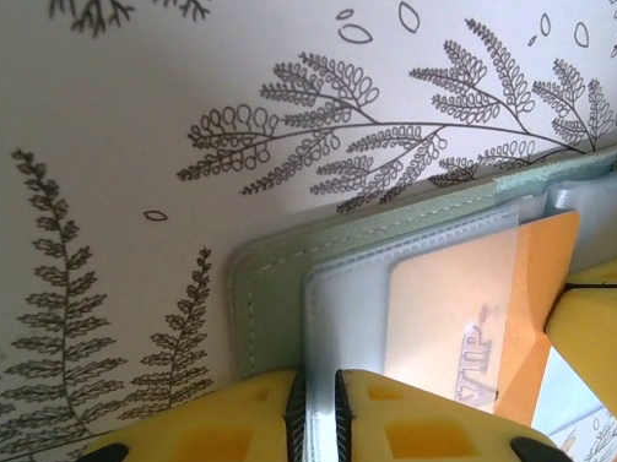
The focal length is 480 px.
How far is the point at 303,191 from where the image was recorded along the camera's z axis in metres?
0.078

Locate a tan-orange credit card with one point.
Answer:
(470,306)

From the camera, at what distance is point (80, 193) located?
0.198 ft

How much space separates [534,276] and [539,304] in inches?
0.43

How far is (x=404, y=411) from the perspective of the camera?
7.3cm

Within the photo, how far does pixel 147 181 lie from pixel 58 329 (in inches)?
0.97

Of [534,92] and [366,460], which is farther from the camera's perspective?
[534,92]

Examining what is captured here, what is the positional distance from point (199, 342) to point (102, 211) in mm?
29

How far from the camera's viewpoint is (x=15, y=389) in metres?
0.068

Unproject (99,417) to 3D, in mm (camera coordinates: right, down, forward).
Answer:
(-34, 30, 78)

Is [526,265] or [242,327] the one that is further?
[526,265]

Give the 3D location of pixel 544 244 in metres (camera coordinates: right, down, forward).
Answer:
(0.054, 0.003, 0.110)

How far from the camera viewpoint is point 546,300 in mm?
121

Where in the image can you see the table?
(97,104)

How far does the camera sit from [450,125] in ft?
0.292

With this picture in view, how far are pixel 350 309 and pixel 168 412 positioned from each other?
0.116 feet

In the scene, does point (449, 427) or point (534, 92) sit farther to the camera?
point (534, 92)

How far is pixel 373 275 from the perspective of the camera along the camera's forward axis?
0.287 ft

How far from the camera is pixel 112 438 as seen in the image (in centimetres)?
6.6
